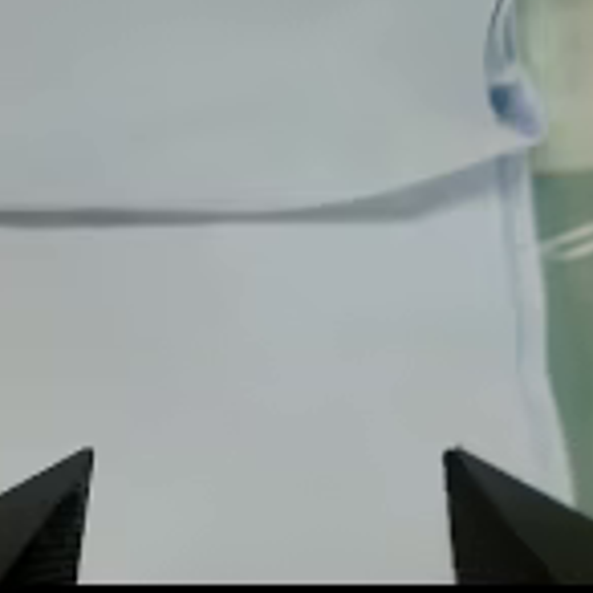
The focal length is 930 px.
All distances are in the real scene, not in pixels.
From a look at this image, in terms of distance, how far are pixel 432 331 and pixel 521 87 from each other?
76 millimetres

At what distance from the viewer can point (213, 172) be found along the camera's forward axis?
0.287 metres

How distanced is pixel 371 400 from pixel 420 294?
0.043 meters

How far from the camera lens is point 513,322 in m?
0.266

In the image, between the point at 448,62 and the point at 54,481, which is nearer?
the point at 54,481

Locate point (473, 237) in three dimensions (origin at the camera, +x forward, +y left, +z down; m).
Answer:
(0.261, -0.049, -0.016)

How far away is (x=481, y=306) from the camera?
26.8 centimetres

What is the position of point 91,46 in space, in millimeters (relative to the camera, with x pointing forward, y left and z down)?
(288, 64, -78)

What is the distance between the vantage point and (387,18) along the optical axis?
247mm

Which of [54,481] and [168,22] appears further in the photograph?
[168,22]

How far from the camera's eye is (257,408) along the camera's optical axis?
32.0cm

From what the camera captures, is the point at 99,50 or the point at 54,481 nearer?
the point at 54,481

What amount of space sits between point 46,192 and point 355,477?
0.144m

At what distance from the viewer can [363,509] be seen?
1.045 ft

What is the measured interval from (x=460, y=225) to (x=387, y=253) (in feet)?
0.079

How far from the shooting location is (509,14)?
23.4 centimetres

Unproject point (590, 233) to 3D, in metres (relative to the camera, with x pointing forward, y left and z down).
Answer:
(0.247, -0.077, -0.017)

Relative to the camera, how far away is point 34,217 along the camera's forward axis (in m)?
0.326

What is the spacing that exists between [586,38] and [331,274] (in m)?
0.099

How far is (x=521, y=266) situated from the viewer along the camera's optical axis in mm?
258

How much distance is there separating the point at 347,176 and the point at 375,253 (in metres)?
0.025
